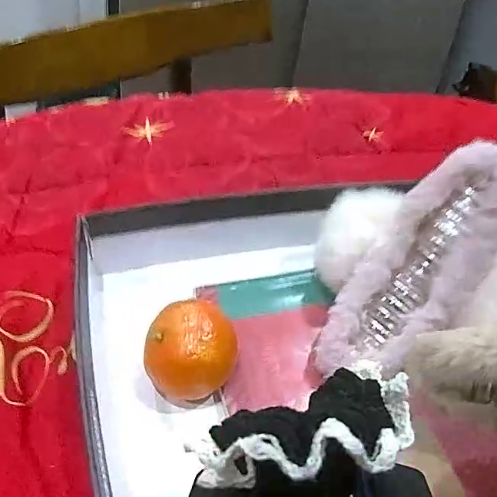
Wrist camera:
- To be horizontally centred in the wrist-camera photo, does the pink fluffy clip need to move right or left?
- Left.
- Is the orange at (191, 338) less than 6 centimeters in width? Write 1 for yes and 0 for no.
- 1
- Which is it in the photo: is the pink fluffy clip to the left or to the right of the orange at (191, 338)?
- Right.
